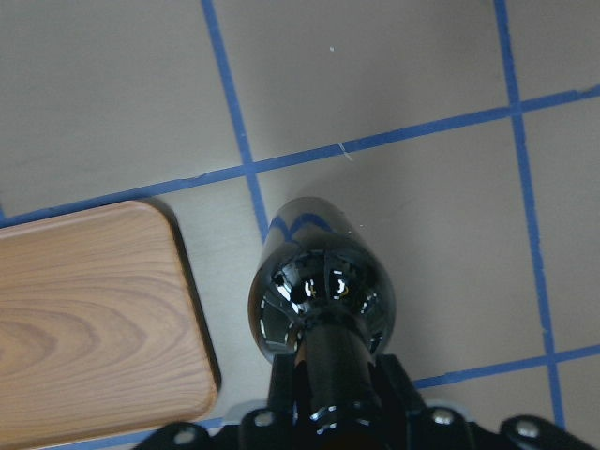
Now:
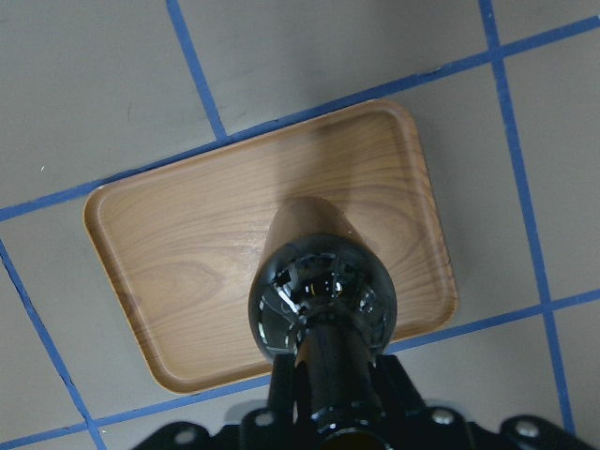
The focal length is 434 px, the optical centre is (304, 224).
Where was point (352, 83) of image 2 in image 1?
[120, 183]
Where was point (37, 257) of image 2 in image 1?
out of view
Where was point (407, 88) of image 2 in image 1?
[170, 191]
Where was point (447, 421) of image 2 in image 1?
on the gripper
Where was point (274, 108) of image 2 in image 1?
[47, 198]
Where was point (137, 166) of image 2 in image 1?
out of view
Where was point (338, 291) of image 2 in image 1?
moved
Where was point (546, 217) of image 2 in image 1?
hidden
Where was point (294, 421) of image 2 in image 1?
on the gripper
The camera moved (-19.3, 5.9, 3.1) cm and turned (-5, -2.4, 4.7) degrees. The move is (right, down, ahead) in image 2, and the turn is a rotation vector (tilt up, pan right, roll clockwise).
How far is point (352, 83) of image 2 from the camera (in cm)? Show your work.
Same point in image 1: (120, 183)
Lens distortion: small
With the camera's turn undone = (120, 183) rotated by (5, 2.4, -4.7) degrees = (135, 160)
Disparity in x = 135 - 352 = -217 px
Pixels from centre = 135 - 304 = -169 px
Depth = (focal length * move right - pixels from centre * move ahead) / disparity = (434 * (-19.3) - (-169) * 3.1) / (-217) = (-8376.2 - (-523.9)) / (-217) = -7852.3 / (-217) = 36.2 cm
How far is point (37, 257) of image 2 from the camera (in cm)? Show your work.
Same point in image 1: out of view, so can't triangulate
Estimated depth ~ 40.7 cm
